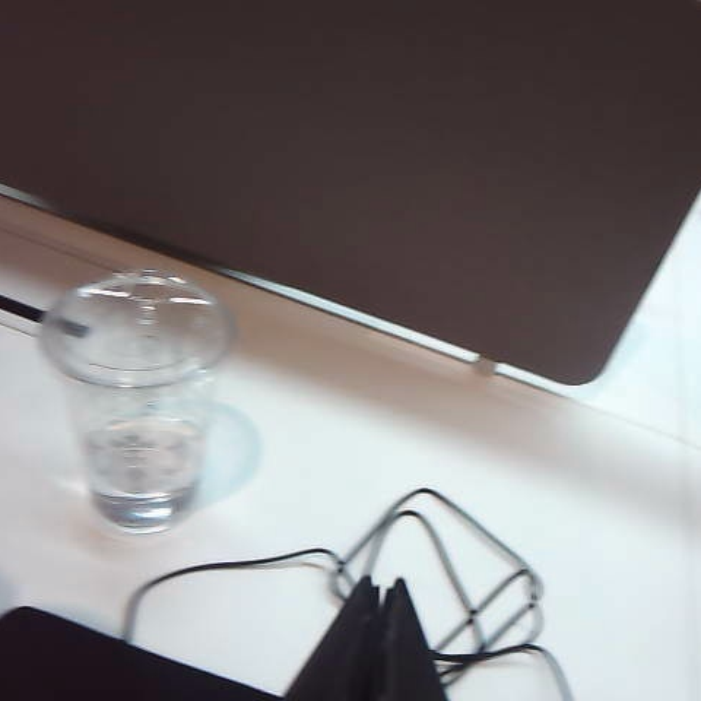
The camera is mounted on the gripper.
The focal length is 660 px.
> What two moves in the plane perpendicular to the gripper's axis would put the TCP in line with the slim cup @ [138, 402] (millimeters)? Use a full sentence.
The sideways and vertical offset from the gripper's axis to the slim cup @ [138, 402] is 154 mm to the left and 120 mm down.
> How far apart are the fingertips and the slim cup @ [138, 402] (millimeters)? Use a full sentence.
The slim cup @ [138, 402] lies roughly 287 mm from the fingertips.
